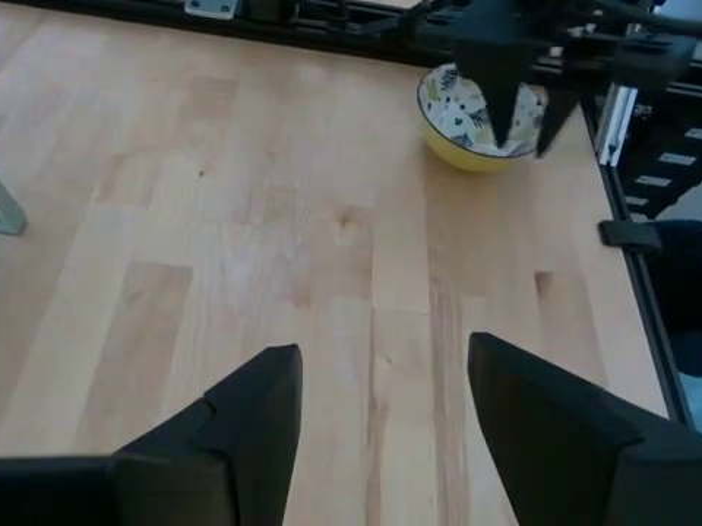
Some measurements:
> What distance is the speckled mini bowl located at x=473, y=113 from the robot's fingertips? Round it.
approx 39 cm
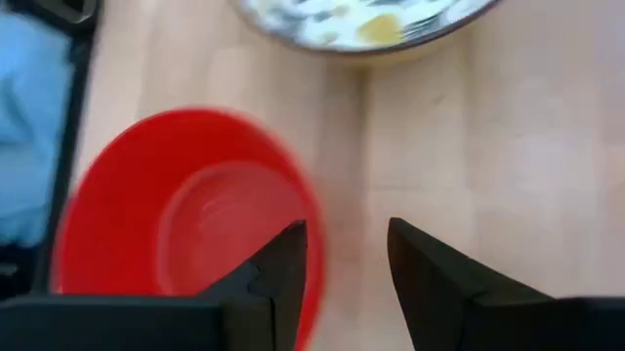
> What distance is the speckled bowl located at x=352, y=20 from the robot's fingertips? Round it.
approx 10 cm
